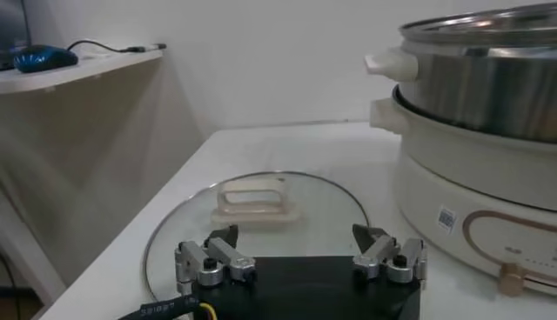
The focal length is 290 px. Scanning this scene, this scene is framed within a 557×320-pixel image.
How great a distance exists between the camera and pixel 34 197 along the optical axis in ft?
3.122

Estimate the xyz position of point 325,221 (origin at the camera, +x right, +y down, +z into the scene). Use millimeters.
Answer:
(57, 76, 370)

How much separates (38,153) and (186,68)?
0.577 meters

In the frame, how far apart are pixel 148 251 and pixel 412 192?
1.072ft

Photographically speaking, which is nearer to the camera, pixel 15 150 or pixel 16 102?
pixel 16 102

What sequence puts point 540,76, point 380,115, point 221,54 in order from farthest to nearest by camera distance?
point 221,54, point 380,115, point 540,76

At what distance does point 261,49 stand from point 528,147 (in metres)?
0.547

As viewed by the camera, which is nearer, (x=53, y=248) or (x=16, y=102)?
(x=16, y=102)

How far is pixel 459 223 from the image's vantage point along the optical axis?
26.2 centimetres

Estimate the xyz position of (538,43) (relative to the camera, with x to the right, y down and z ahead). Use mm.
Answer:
(161, -74, 177)

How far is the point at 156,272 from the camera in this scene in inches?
12.89

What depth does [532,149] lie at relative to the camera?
0.197 metres

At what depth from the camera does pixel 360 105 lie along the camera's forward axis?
2.172 ft

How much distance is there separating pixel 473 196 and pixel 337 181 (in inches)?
8.77

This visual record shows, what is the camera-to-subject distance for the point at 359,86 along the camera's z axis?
0.643 metres

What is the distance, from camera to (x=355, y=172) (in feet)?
1.553

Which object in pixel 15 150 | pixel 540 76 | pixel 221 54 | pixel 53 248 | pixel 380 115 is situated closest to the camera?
pixel 540 76

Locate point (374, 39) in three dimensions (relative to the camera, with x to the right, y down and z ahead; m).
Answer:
(0.195, -0.257, 0.594)

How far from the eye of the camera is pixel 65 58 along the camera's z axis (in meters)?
0.477

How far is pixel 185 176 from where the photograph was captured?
0.535 meters

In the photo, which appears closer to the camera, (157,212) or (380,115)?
(380,115)

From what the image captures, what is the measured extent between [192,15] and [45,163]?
2.208 ft

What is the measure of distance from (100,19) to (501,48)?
2.551 ft
